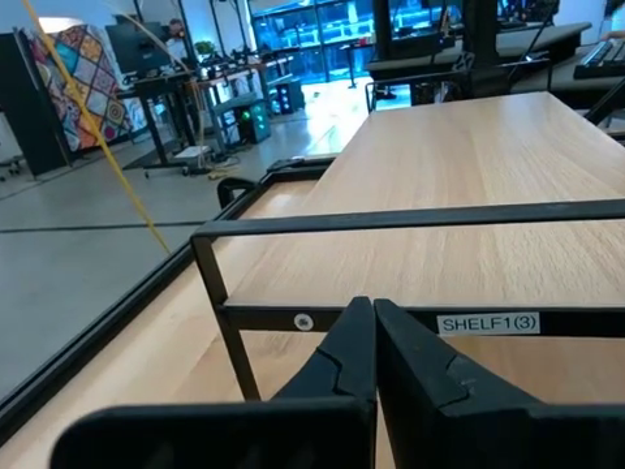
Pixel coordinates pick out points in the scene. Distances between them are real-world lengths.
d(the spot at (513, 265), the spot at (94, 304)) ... 8.5 feet
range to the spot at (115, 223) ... 11.4 feet
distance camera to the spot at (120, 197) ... 13.6 feet
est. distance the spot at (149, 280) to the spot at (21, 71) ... 18.5 feet
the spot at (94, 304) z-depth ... 7.8 feet
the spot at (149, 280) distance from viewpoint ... 1.7 feet
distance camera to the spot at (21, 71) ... 15.9 feet
